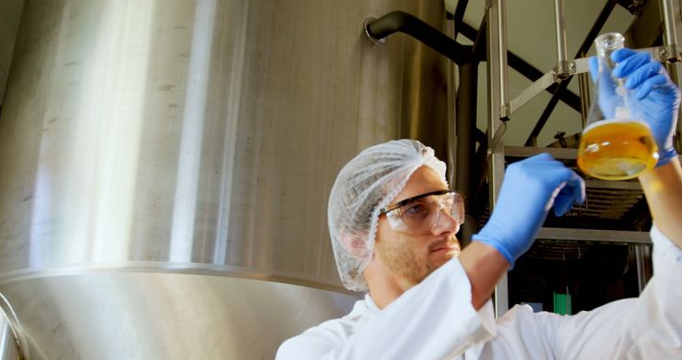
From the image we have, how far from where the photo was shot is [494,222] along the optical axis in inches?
35.6

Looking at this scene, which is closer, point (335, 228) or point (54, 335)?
point (335, 228)

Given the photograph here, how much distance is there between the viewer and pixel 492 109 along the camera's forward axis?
2.73 m

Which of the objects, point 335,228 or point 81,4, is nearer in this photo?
point 335,228

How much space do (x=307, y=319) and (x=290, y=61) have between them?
2.62ft

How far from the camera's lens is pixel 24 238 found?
255cm

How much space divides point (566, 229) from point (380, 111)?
0.74 meters

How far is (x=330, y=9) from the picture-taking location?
2.78m

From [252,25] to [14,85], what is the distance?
0.93 metres

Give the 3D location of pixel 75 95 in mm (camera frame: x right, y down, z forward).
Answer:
(-822, -260, 2673)

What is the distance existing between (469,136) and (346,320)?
211 centimetres

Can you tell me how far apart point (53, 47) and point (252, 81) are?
743 millimetres

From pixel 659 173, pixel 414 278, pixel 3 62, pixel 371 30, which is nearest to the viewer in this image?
pixel 659 173

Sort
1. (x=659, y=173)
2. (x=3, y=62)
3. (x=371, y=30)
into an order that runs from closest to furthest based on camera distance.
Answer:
(x=659, y=173)
(x=371, y=30)
(x=3, y=62)

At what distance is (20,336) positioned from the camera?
2569 millimetres

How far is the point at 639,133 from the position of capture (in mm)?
925

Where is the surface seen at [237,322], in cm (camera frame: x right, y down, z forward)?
(-29, 40, 238)

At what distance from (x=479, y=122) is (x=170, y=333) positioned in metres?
3.10

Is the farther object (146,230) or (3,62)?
(3,62)

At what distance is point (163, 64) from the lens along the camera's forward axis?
2600 mm

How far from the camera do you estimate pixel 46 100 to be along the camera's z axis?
275 cm

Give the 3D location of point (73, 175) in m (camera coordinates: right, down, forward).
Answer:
(-0.79, -0.01, 2.54)

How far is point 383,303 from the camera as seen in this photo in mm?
1307
